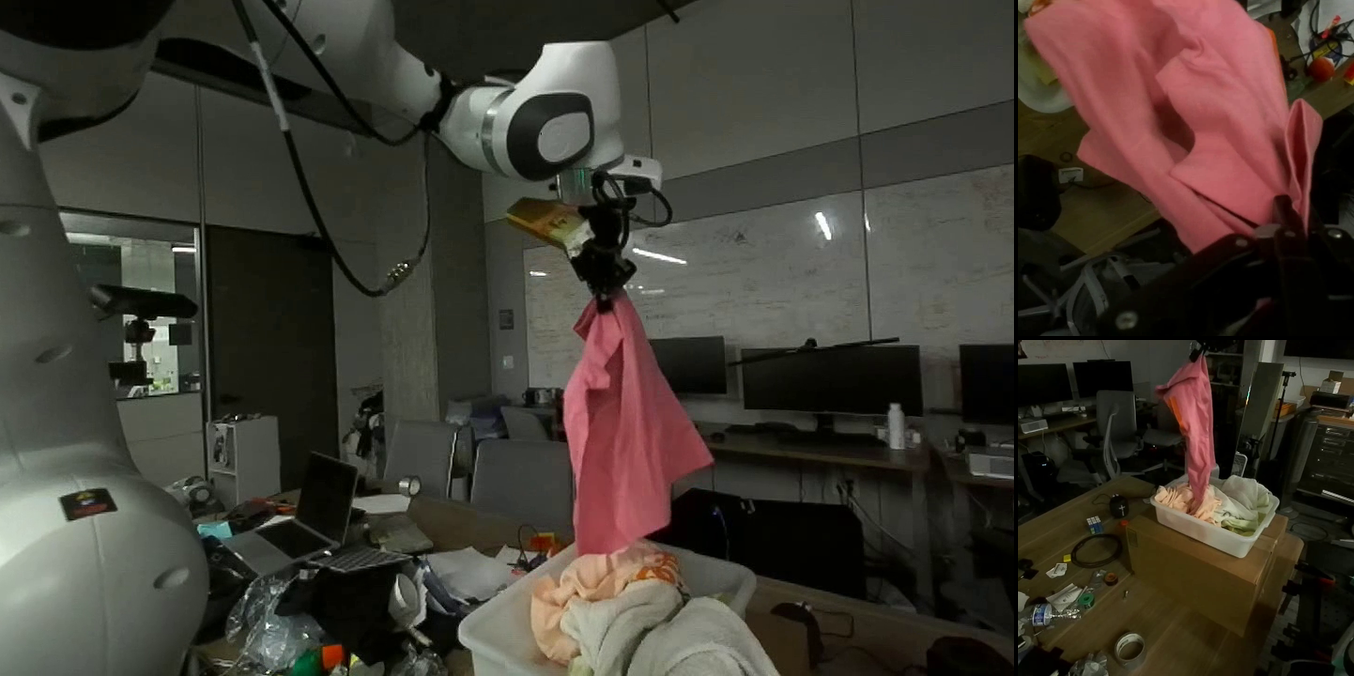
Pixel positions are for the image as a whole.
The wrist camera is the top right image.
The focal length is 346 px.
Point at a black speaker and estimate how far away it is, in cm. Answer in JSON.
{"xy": [1032, 193], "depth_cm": 85.5}
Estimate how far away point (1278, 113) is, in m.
0.186
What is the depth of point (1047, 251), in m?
2.281
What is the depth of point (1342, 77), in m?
1.216
